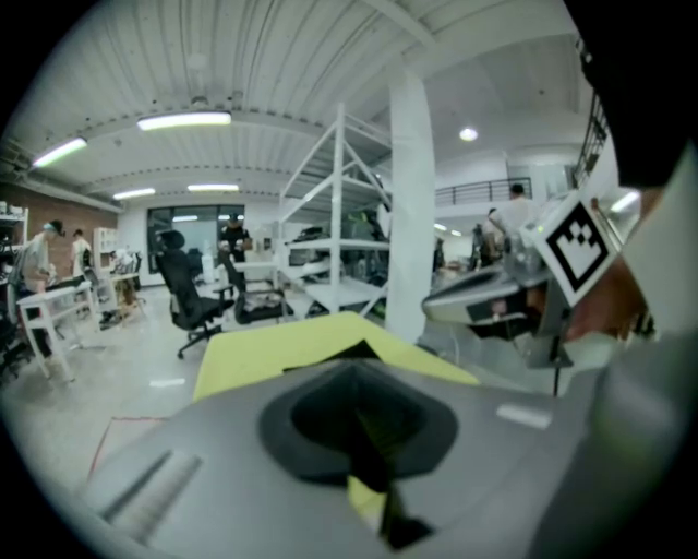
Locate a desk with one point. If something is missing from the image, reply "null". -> <274, 355>
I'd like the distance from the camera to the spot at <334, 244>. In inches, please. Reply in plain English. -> The distance between the lens and the spot at <334, 244> is 38.2 inches.
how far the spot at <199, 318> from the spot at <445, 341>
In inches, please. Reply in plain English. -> distance from the spot at <199, 318> to the spot at <445, 341> is roughly 79.3 inches
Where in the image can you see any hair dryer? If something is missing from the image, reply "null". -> null
